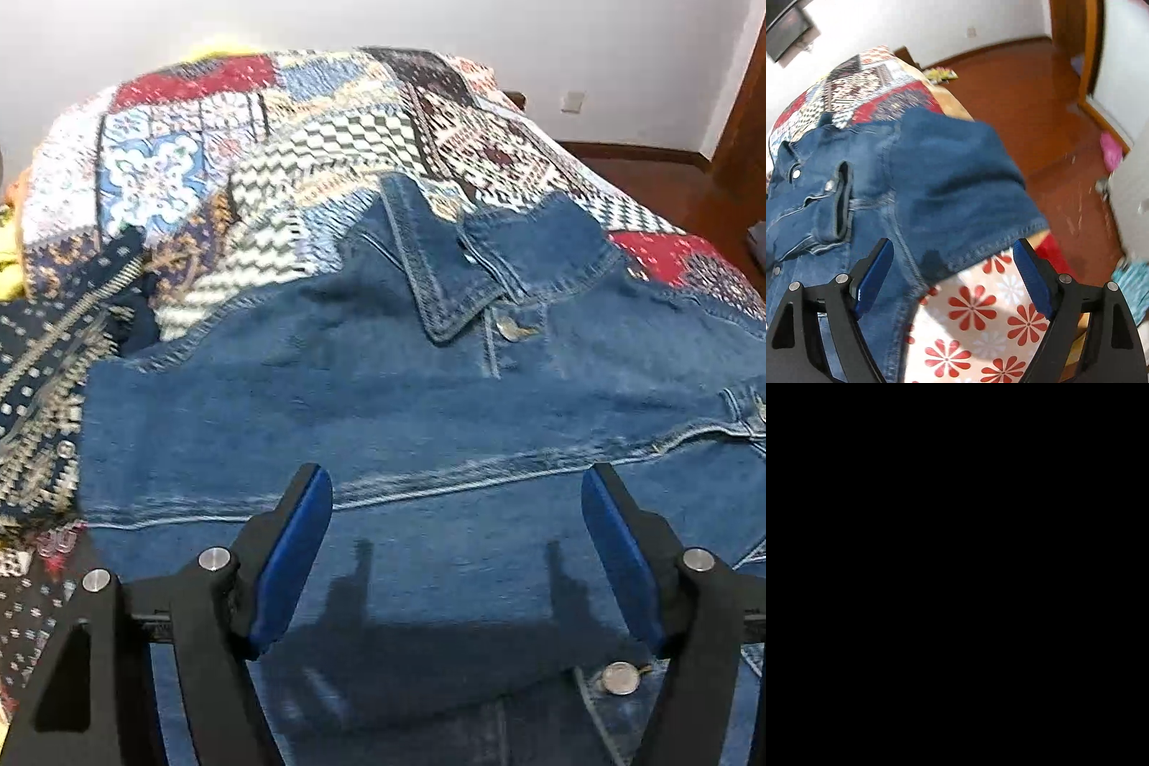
From the viewpoint of this photo, the spot at pixel (x=580, y=636) is 14.4 cm away.
In terms of distance to the camera, between the denim jacket at (x=456, y=398) and the patchwork quilt at (x=255, y=154) the larger belongs to the patchwork quilt.
The straight-line distance between the spot at pixel (x=337, y=39) and the denim jacket at (x=456, y=398) is 130.5 cm.
Of the two, the spot at pixel (x=337, y=39) and the spot at pixel (x=145, y=119), the one nearest the camera is the spot at pixel (x=145, y=119).
The spot at pixel (x=674, y=65) sits deeper in the scene than the spot at pixel (x=740, y=518), by 97.8 cm.
